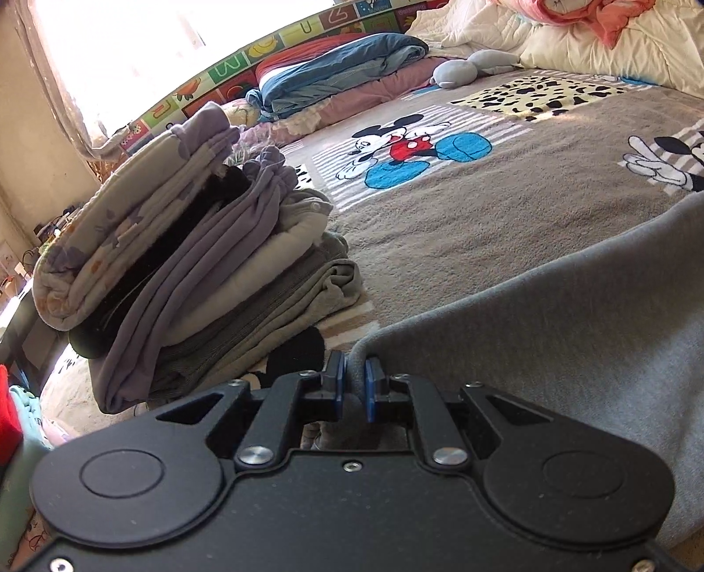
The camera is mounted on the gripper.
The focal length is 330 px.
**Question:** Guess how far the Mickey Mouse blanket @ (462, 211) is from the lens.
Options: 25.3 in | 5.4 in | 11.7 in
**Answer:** 11.7 in

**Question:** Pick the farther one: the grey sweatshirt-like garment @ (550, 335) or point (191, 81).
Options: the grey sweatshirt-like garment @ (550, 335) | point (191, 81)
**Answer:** point (191, 81)

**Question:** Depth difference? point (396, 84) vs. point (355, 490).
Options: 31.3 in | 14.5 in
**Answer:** 31.3 in

